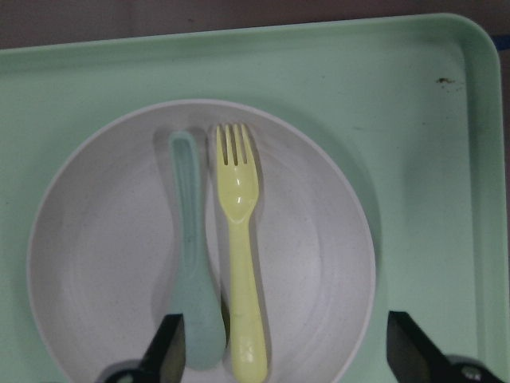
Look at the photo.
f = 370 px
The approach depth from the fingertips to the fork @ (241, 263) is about 6.6 cm.
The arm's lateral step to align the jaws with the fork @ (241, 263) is 2.2 cm left.
